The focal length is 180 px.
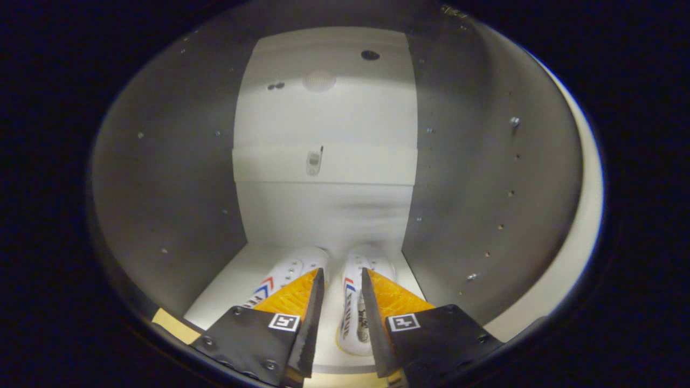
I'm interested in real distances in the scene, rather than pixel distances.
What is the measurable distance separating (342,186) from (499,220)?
0.248 metres

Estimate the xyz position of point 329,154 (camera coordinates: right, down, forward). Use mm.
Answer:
(-35, -90, 290)

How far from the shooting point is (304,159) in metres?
0.292

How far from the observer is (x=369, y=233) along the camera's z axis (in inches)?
13.30

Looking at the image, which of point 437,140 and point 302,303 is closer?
point 302,303

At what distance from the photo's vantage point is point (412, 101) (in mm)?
258

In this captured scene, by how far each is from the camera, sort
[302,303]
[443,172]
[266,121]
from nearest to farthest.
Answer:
[302,303] < [443,172] < [266,121]

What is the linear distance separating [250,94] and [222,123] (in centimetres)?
8.9

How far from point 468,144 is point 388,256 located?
28.2cm

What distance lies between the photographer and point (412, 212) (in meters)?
0.306

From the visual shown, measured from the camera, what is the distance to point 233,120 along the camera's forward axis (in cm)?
26.0

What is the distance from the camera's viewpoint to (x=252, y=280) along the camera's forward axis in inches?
9.22

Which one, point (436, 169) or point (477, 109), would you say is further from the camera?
point (436, 169)

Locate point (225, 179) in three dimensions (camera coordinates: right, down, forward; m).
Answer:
(-0.235, -0.047, 0.270)

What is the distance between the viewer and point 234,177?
296 mm

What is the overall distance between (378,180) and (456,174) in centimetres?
14.9

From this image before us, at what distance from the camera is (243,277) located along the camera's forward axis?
0.237 meters

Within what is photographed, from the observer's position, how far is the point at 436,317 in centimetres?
6.4

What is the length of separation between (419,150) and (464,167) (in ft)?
0.432

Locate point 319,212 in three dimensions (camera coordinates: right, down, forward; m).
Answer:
(-0.056, 0.025, 0.323)

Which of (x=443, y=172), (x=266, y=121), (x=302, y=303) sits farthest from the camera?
(x=266, y=121)

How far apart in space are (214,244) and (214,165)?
161mm

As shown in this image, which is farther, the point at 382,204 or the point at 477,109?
the point at 382,204
